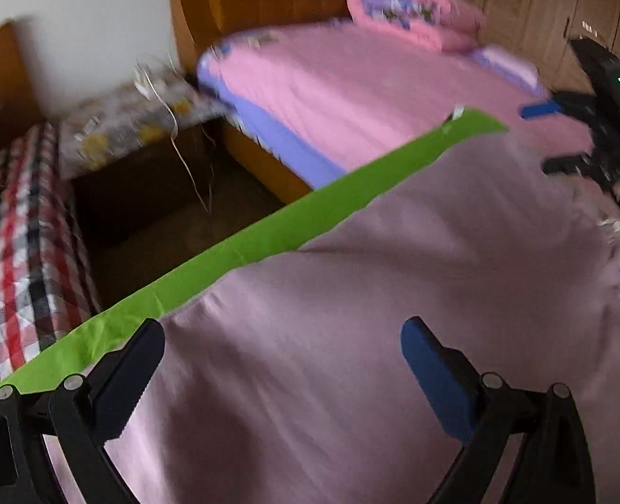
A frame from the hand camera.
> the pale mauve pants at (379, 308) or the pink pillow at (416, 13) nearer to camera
the pale mauve pants
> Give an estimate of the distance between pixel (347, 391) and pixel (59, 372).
18.6cm
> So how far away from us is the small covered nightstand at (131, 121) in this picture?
65.6cm
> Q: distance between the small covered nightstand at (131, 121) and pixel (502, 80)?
143.4cm
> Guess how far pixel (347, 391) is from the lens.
13.8cm
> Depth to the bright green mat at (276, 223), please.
21.6cm
